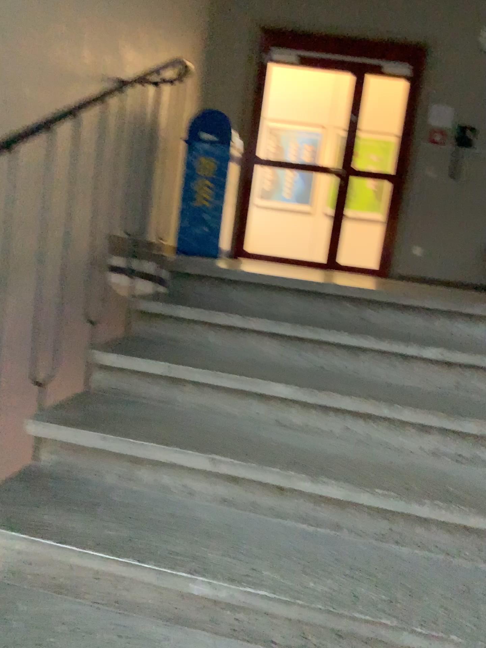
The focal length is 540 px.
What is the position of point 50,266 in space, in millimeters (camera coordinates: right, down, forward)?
(-866, -231, 2443)

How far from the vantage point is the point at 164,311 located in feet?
7.11

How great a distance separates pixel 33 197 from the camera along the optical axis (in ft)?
7.33

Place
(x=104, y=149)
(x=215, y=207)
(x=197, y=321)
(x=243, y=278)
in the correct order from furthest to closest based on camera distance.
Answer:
(x=215, y=207) > (x=104, y=149) > (x=243, y=278) > (x=197, y=321)

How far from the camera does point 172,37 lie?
3.53 metres

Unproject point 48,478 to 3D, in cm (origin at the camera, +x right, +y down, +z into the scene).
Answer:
(-57, 47, 158)

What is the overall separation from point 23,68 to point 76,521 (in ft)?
5.45

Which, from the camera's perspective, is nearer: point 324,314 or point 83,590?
point 83,590

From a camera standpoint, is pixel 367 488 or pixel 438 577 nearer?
pixel 438 577

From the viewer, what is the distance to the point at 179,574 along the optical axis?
1.25m

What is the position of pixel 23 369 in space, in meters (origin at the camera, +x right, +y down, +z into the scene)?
(-0.90, 0.22, 2.21)

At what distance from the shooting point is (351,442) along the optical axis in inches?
67.6

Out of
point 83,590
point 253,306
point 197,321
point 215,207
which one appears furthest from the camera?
point 215,207

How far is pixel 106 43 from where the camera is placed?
2588 millimetres

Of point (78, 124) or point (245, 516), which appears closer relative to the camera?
point (245, 516)

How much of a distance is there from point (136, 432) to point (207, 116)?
3.08 m

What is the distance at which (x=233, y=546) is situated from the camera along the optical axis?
1358 mm

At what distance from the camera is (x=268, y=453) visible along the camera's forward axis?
1.58 m

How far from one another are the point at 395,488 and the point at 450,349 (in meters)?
0.83

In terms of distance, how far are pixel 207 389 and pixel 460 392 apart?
2.95ft

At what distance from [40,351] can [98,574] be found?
48.5 inches

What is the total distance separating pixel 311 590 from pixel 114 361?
1.04 meters

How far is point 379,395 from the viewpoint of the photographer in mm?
1835
